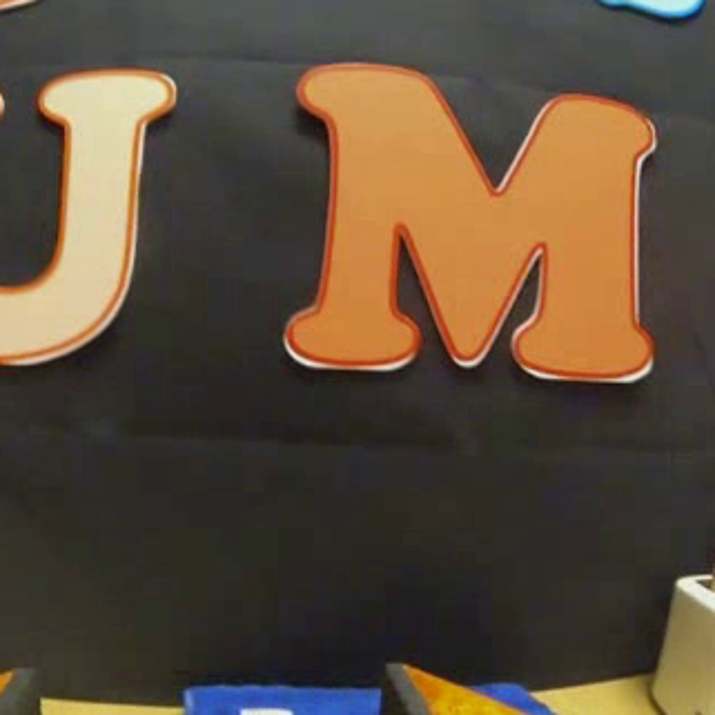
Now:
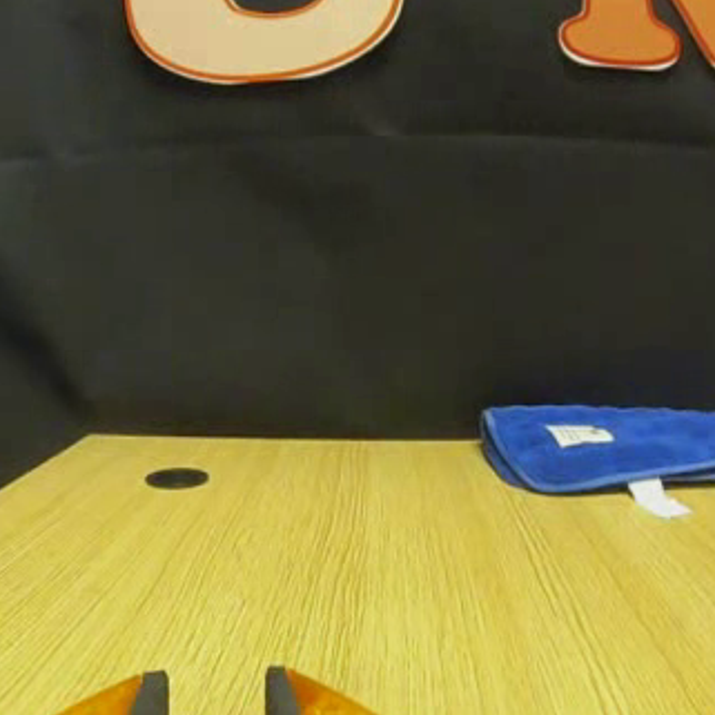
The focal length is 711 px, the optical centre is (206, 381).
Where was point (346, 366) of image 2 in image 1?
[46, 635]
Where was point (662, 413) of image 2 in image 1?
[366, 697]
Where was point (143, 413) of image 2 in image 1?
out of view
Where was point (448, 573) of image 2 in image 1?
out of view
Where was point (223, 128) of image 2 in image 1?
out of view
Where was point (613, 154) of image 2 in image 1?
[333, 442]
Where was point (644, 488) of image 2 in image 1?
out of view
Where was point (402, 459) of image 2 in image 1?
out of view
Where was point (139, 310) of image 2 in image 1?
out of view
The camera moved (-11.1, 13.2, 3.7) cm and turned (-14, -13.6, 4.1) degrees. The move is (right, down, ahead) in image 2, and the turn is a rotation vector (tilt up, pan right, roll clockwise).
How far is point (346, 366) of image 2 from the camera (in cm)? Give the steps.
Same point in image 1: (46, 635)
Lens distortion: too large to triangulate
Estimated depth: about 65.7 cm
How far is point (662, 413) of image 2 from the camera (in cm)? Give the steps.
Same point in image 1: (366, 697)
Lens distortion: too large to triangulate
Estimated depth: about 57.6 cm
